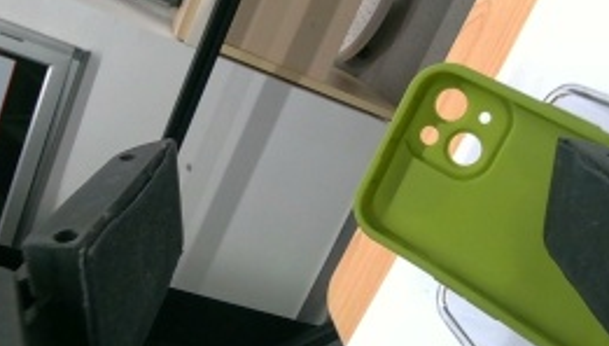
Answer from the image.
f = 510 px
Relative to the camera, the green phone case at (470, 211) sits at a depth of 0.19 m.
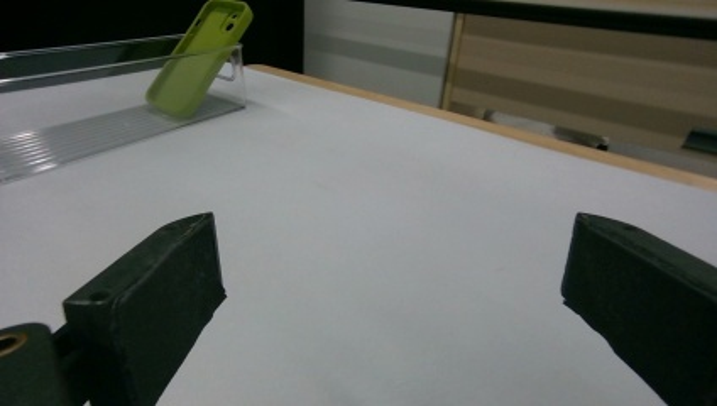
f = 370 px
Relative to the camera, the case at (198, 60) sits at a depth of 0.39 m.
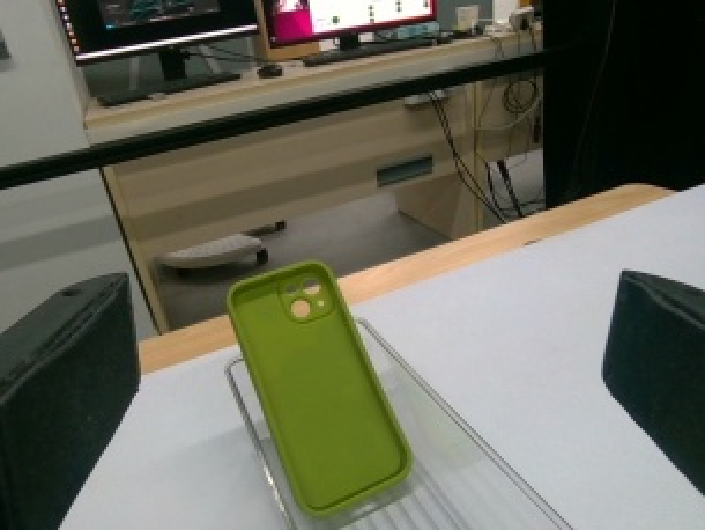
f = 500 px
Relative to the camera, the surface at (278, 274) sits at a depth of 0.34 m.
